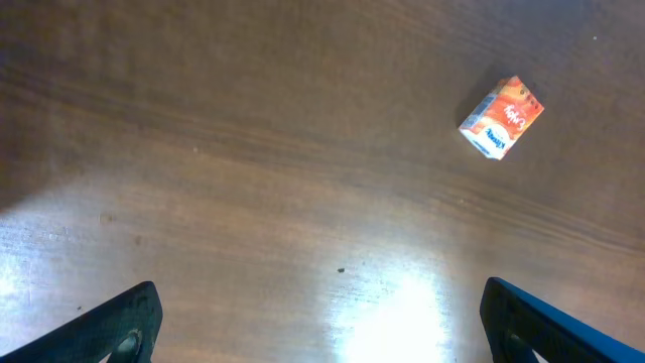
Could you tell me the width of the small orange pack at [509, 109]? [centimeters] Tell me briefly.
About 5.5cm, judging by the image.
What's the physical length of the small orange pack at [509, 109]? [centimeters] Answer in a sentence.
It's about 8.0cm long.
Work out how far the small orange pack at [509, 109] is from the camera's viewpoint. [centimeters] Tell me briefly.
Around 34.5cm.
